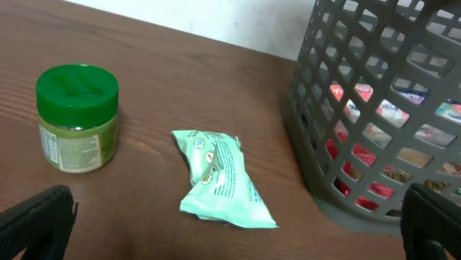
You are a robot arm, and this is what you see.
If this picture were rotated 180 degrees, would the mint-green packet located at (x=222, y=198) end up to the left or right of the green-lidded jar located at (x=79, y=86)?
Left
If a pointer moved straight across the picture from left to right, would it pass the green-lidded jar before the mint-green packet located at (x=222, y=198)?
Yes
